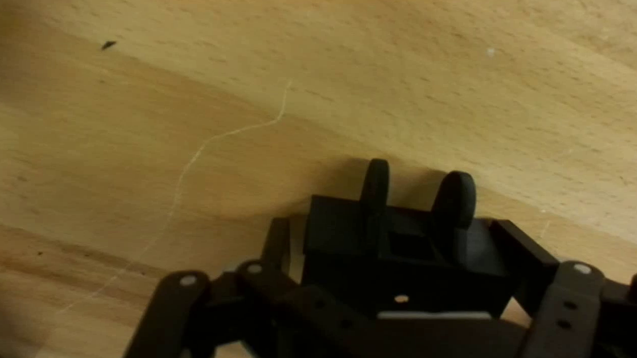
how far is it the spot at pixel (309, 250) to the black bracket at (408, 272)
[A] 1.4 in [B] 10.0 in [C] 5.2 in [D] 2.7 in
[A] 1.4 in
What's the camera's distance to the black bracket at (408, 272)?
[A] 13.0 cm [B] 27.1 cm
[A] 13.0 cm
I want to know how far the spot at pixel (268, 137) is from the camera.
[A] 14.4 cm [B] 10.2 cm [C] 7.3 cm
[A] 14.4 cm
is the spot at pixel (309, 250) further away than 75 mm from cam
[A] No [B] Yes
[B] Yes
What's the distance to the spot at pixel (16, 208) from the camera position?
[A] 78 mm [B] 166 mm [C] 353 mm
[B] 166 mm
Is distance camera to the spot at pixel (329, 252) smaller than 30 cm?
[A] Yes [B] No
[A] Yes
